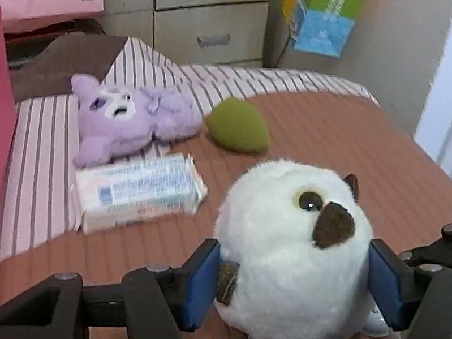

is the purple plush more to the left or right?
Left
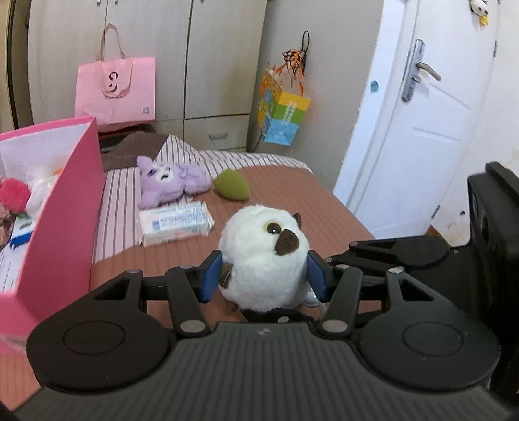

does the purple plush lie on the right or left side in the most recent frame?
Left
